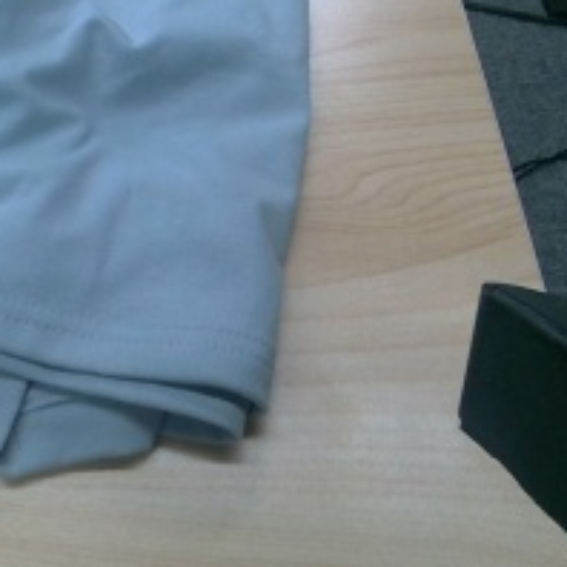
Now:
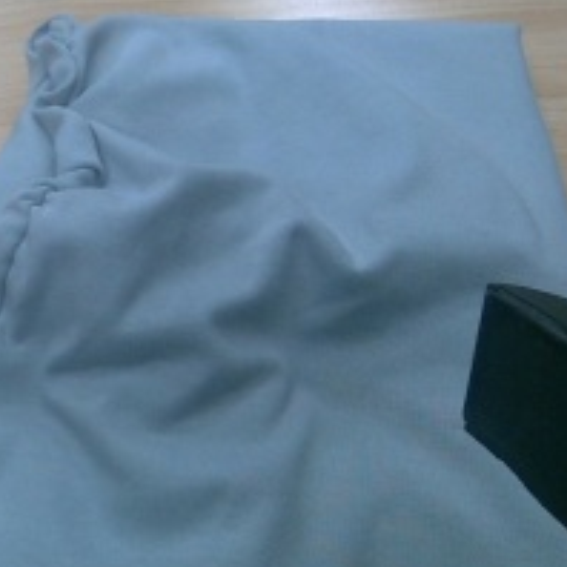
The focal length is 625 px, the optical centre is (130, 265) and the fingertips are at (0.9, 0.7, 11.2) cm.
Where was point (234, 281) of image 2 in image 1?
[46, 55]
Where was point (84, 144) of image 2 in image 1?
out of view
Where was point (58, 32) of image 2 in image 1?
out of view
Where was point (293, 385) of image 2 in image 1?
[89, 134]
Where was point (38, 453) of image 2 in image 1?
out of view
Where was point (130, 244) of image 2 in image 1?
out of view
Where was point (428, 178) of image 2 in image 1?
out of view
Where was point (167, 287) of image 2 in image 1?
out of view
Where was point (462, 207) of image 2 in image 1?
[216, 12]
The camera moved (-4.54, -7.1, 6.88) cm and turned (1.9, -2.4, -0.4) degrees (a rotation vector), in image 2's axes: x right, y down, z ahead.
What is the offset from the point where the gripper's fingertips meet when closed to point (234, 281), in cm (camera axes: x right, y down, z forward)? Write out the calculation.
In image 1: (46, 55)
Lens distortion: small
Without the rotation = (46, 55) rotated by (-1.9, 2.4, 0.4) degrees = (75, 78)
Parallax in y = 78 - 281 = -203 px
Pixels from centre = 78 - 265 = -187 px
Depth = (focal length * move down - pixels from centre * move ahead) / parallax = (625 * (-7.1) - (-187) * 6.88) / (-203) = (-4437.5 - (-1286.56)) / (-203) = -3150.94 / (-203) = 15.5 cm
Right of the camera = (x - centre x) * depth / focal length = (234 - 130) * 15.5 / 625 = 2.6 cm
Down from the camera = (y - centre y) * depth / focal length = (281 - 265) * 15.5 / 625 = 0.4 cm
From the fingertips = (right, down, depth) - fingertips = (2.6, 0.4, 15.5) - (0.9, 0.7, 11.2) = (1.7, -0.3, 4.3) cm
Between the fingers? no
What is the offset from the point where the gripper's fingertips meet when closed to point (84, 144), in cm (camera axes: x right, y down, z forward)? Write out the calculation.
In image 1: out of view, so can't triangulate
Estimated depth ≈ 18.2 cm
Right of the camera = (x - centre x) * depth / focal length = (84 - 130) * 18.2 / 625 = -1.3 cm
Down from the camera = (y - centre y) * depth / focal length = (144 - 265) * 18.2 / 625 = -3.5 cm
From the fingertips = (right, down, depth) - fingertips = (-1.3, -3.5, 18.2) - (0.9, 0.7, 11.2) = (-2.2, -4.2, 7.0) cm
Between the fingers? no
